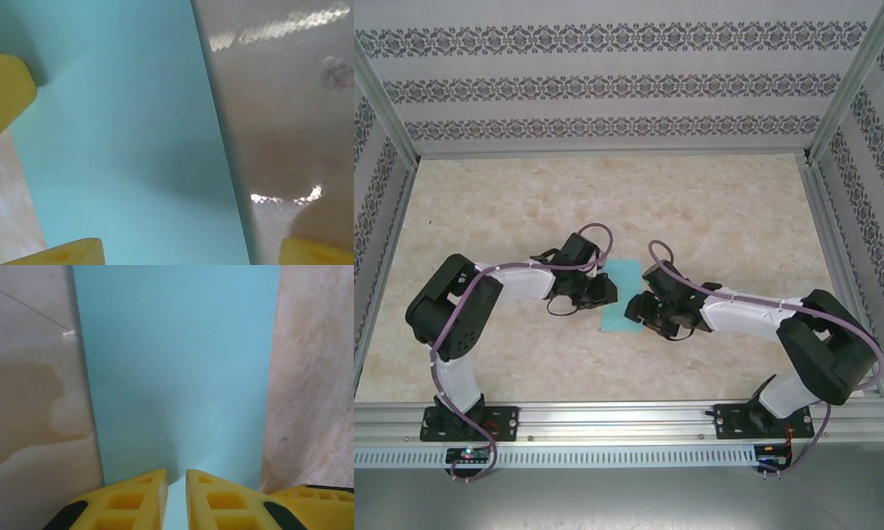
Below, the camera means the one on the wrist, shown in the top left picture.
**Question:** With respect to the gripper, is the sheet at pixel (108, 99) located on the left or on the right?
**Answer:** Left

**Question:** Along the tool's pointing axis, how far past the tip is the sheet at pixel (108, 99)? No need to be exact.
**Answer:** Approx. 0.03m

